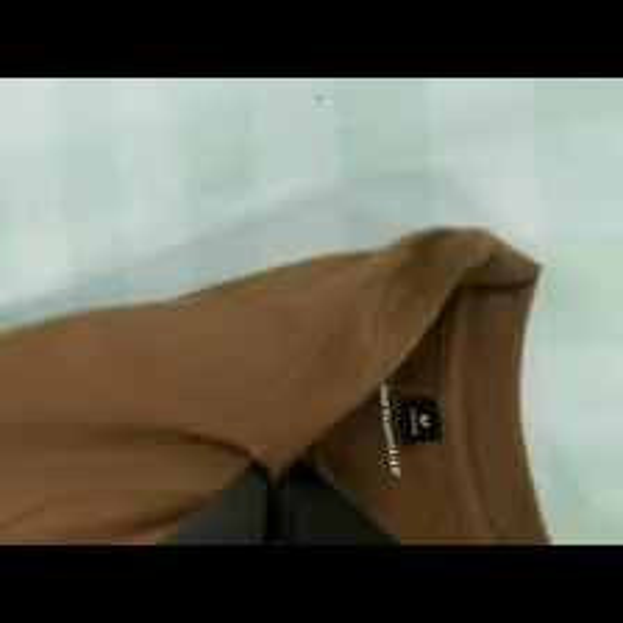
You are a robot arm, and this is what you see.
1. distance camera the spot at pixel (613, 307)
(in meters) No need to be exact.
0.23
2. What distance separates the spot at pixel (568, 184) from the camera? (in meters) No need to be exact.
0.23
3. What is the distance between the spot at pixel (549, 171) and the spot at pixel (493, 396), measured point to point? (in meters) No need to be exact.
0.09
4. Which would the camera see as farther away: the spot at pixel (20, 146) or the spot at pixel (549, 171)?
spot at pixel (20, 146)
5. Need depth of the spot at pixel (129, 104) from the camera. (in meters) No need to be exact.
0.32
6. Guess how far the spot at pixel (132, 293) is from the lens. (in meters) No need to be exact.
0.33
